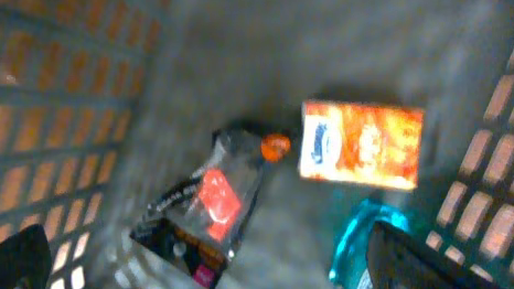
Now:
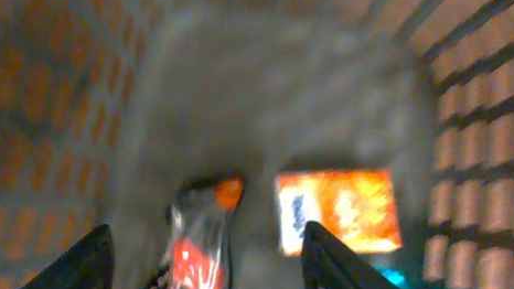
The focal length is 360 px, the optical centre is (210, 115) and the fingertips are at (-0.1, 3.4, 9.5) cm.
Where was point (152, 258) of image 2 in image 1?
[179, 163]
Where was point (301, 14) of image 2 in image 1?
out of view
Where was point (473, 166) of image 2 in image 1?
out of view
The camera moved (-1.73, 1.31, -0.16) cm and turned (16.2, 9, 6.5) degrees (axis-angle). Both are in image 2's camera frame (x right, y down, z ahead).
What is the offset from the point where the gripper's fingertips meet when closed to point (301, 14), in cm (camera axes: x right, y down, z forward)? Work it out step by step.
Match in image 1: out of view, so can't triangulate
Depth by eye ≈ 28.3 cm
Right of the camera = (x - centre x) × depth / focal length = (301 - 210) × 28.3 / 360 = 7.2 cm
Down from the camera = (y - centre y) × depth / focal length = (14 - 115) × 28.3 / 360 = -7.9 cm
From the fingertips = (right, down, depth) - fingertips = (7.2, -7.9, 28.3) - (-0.1, 3.4, 9.5) = (7.3, -11.3, 18.8) cm
Between the fingers? no
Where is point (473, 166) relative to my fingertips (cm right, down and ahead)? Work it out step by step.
Match in image 1: out of view, so can't triangulate
Depth by eye ≈ 21.4 cm
Right of the camera ≈ 15.9 cm
Down from the camera ≈ 3.1 cm
From the fingertips = (right, down, depth) - fingertips = (15.9, 3.1, 21.4) - (-0.1, 3.4, 9.5) = (16.0, -0.3, 11.9) cm
Between the fingers? no
